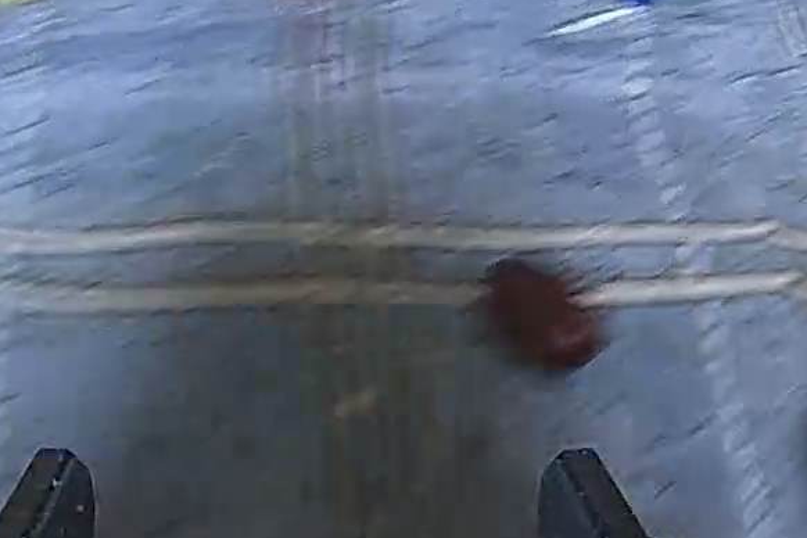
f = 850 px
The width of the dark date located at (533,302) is 1.9 centimetres.
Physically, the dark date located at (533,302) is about 2.8 centimetres in length.
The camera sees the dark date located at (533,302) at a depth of 16.7 centimetres.
